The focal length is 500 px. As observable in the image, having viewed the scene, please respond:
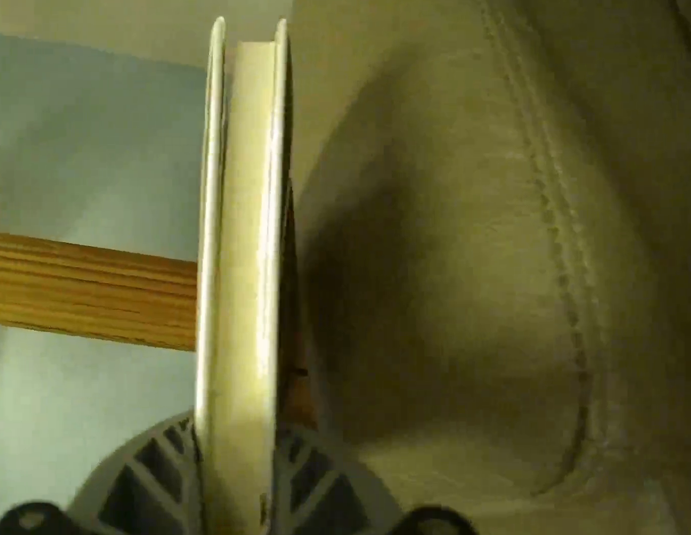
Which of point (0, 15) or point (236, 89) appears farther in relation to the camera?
point (0, 15)

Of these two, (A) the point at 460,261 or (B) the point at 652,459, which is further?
(A) the point at 460,261

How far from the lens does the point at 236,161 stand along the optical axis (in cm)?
11.8

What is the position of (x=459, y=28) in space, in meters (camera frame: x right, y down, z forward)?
(0.040, -0.080, 0.172)

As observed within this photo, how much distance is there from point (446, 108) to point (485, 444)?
102mm

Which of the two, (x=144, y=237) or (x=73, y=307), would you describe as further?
(x=144, y=237)

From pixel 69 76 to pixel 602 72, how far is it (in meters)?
1.281

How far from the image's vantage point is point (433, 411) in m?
0.154

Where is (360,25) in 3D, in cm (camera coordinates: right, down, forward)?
(0.9, -10.9, 22.6)

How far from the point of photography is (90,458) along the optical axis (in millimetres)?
796

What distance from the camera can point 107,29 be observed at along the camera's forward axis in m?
1.137

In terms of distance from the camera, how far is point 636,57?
0.720 ft

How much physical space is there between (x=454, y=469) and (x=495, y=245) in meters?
0.067

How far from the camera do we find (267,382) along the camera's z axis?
0.109 meters

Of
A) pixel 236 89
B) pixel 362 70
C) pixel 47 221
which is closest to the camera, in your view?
pixel 236 89

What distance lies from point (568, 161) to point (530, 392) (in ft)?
0.201

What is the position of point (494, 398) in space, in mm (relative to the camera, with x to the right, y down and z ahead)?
(40, 34, 135)

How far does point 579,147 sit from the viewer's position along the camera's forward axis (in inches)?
5.67

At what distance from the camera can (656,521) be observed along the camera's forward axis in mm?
138

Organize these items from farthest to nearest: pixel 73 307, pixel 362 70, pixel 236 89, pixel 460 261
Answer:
pixel 73 307 → pixel 362 70 → pixel 460 261 → pixel 236 89

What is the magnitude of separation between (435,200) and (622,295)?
60 mm

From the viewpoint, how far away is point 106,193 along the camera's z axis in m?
1.029

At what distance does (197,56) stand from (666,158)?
1286 millimetres
